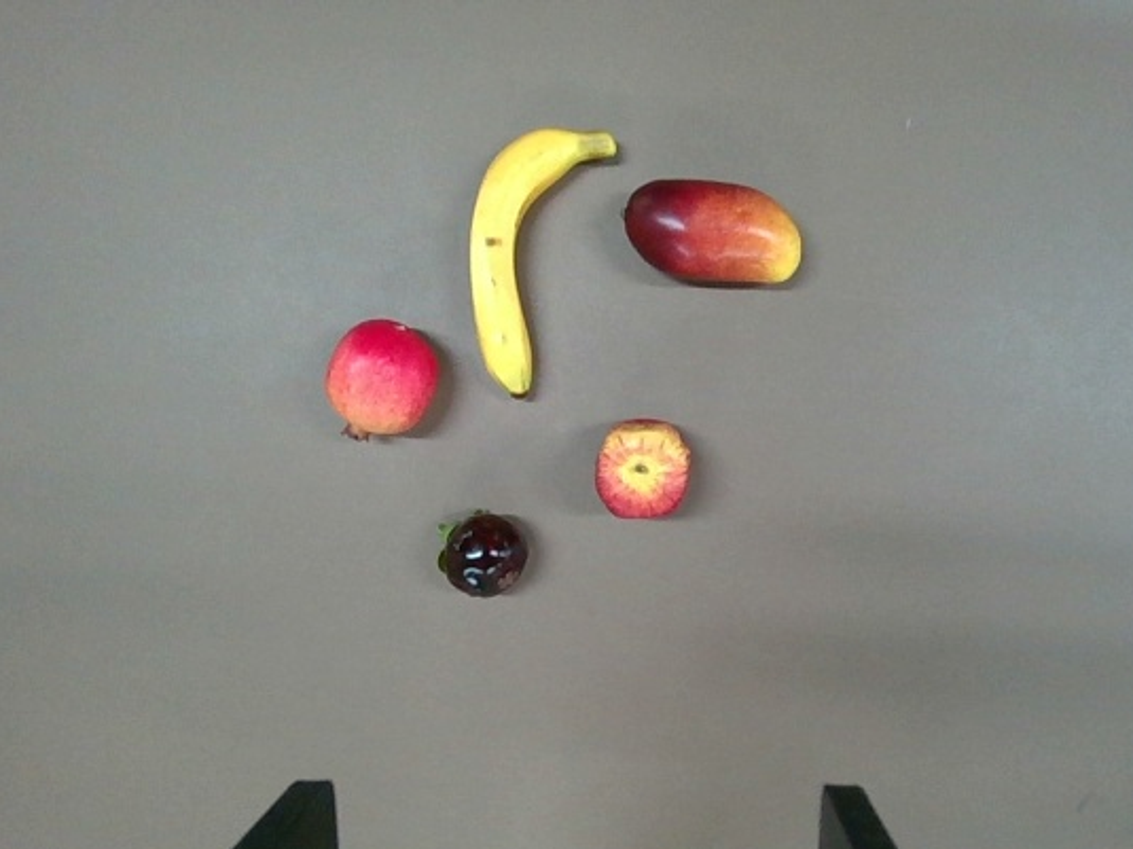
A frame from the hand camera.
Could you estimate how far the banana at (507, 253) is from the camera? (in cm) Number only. 56.9
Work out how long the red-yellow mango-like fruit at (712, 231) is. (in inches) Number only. 4.6
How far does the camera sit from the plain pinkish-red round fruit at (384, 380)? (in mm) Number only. 550
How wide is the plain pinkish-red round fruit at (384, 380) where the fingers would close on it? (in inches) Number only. 2.8
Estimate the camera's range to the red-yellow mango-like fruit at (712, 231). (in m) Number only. 0.540
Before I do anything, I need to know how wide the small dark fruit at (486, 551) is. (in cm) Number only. 5.9
